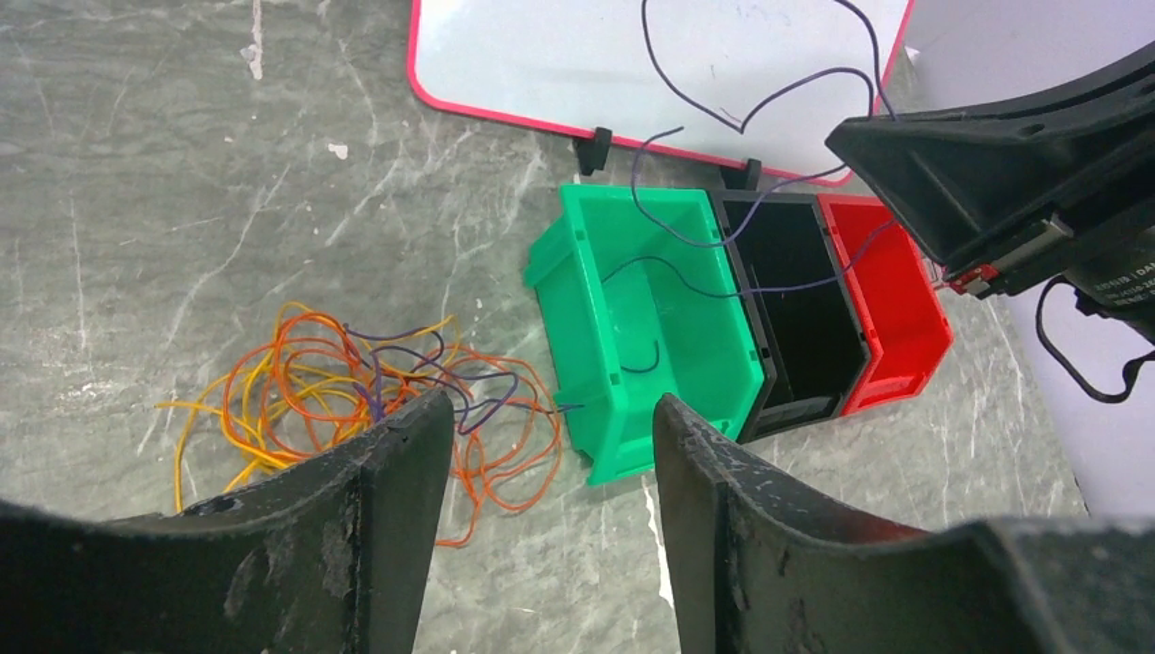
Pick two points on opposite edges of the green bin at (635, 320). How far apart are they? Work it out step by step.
Actual span ~ 13.1 cm
Edge pixels: (551, 345), (734, 286)
Span in the image = sqrt((734 - 551)**2 + (345 - 286)**2) = 192 px
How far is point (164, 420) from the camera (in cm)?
29.6
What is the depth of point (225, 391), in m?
0.312
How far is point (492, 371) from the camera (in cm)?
38.8
